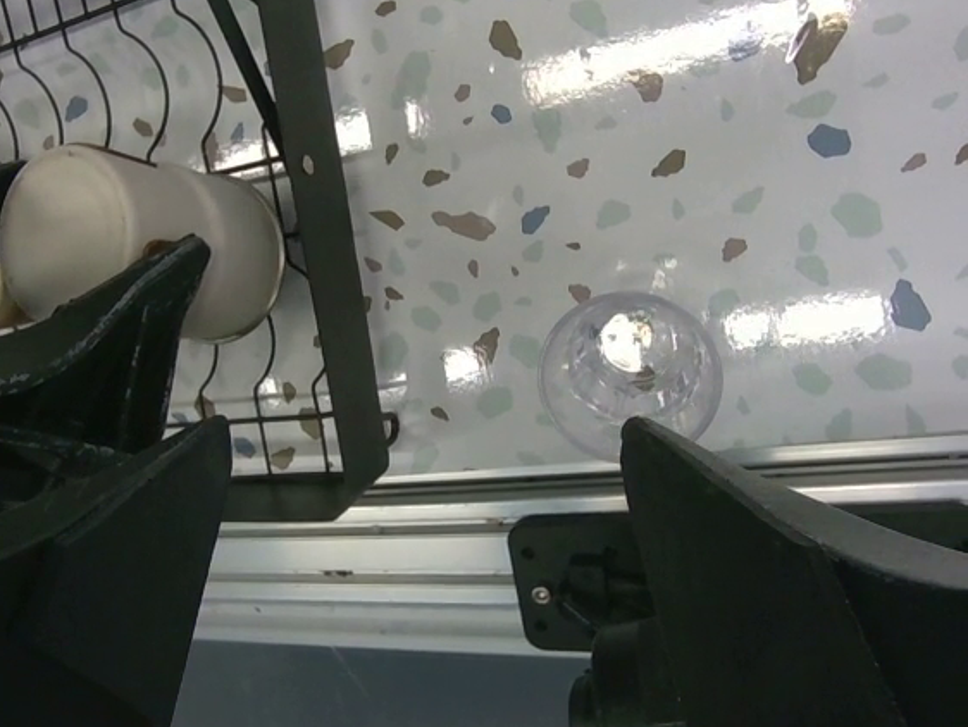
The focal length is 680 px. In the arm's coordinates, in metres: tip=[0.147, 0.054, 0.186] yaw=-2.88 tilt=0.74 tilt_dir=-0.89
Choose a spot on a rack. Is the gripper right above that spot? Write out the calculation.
Rack: at (21, 42)
Spot straight below the gripper: (562, 316)
Error right in the image ≈ -0.310 m
Error up in the image ≈ 0.141 m
Image right, in the arm's axes = (cos(yaw), sin(yaw)) = (cos(-2.88), sin(-2.88)) = (-0.966, -0.259)
Image up, in the arm's axes = (-sin(yaw), cos(yaw)) = (0.259, -0.966)
Move = error right * image right + error up * image up = -0.310 * (-0.966, -0.259) + 0.141 * (0.259, -0.966) = (0.336, -0.056) m
Target = tip + move = (0.147, 0.054) + (0.336, -0.056) = (0.483, -0.002) m
Length of the move = sqrt(0.336^2 + (-0.056)^2) = 0.341 m
Lined up (within 0.02 m)? 0.341 >= 0.02, so no
